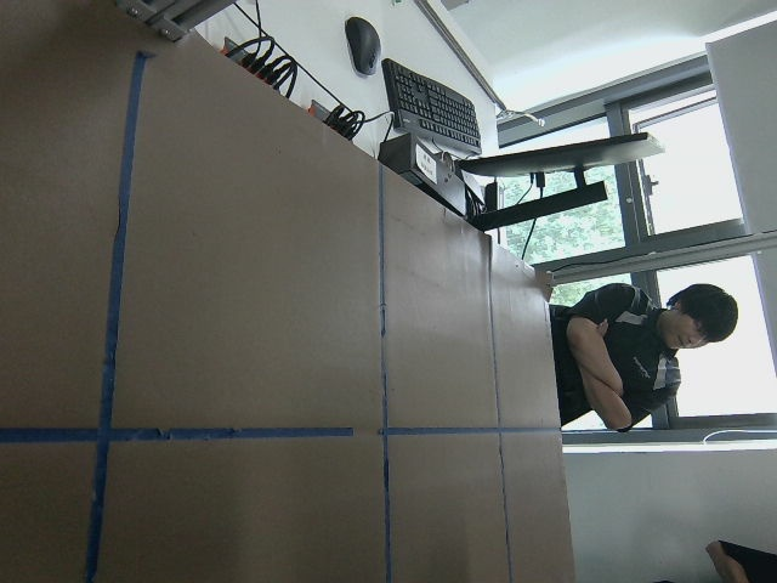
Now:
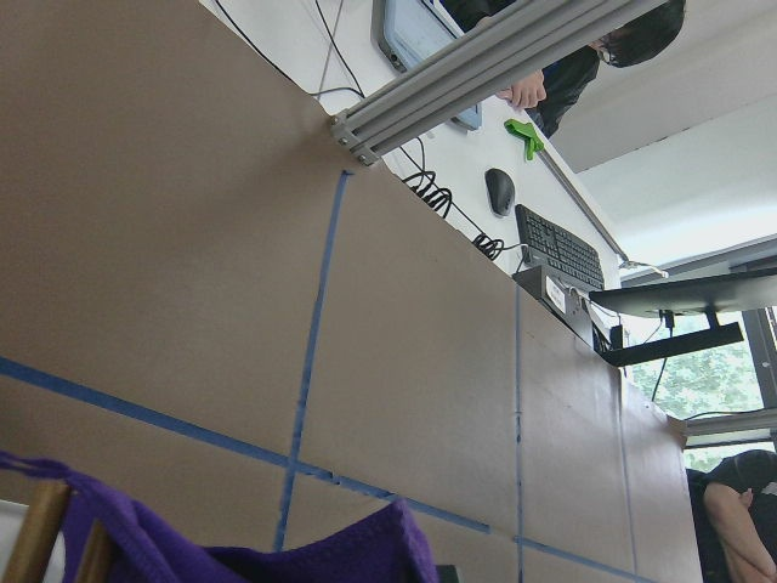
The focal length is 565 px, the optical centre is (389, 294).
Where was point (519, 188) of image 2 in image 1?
[385, 40]
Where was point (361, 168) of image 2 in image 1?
[164, 46]
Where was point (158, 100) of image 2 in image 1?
out of view
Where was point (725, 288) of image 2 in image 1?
[593, 152]
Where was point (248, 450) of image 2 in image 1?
[41, 434]
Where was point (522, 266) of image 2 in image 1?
[391, 133]
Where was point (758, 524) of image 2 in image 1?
[611, 350]
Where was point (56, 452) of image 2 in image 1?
out of view
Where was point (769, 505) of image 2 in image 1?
[621, 332]
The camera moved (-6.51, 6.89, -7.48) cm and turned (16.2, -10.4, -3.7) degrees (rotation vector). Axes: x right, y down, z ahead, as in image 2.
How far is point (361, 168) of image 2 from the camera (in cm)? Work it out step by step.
Match in image 1: (164, 46)
Lens distortion: small
Corrected for the turn = (164, 46) rotated by (-16.2, 10.4, 3.7) degrees = (298, 218)
Disparity in x = 298 - 361 = -63 px
Pixels from centre = 298 - 389 = -91 px
Depth = (focal length · move right - pixels from centre · move ahead) / disparity = (565 · (-6.51) - (-91) · (-7.48)) / (-63) = (-3678.15 - 680.68) / (-63) = -4358.83 / (-63) = 69.2 cm
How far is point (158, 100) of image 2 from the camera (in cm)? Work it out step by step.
Match in image 1: out of view, so can't triangulate
Estimated depth ≈ 49.2 cm
